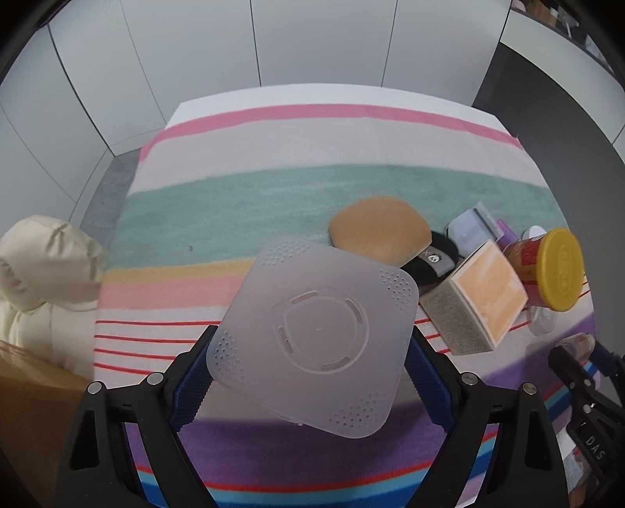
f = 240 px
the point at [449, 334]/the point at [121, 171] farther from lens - The point at [121, 171]
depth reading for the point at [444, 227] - 6.9 inches
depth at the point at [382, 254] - 5.4 inches
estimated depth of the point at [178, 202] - 7.2 inches
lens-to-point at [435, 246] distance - 5.3 inches
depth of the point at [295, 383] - 3.3 inches
